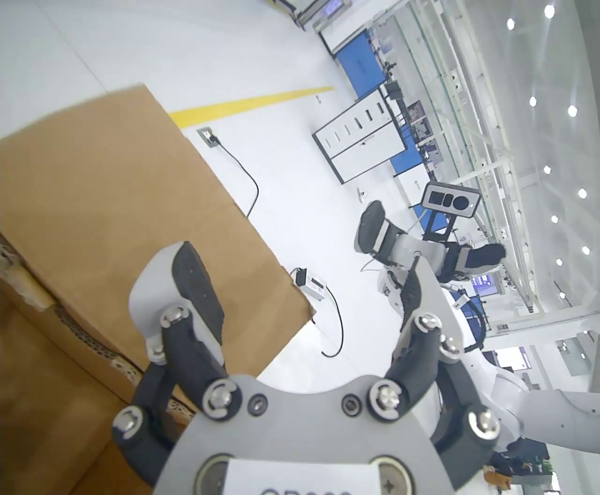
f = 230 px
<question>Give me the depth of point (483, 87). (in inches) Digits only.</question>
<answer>177.9</answer>
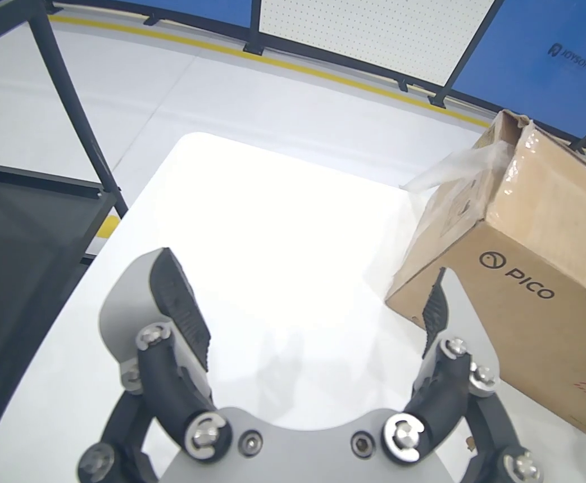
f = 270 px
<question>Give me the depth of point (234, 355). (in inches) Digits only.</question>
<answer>10.3</answer>
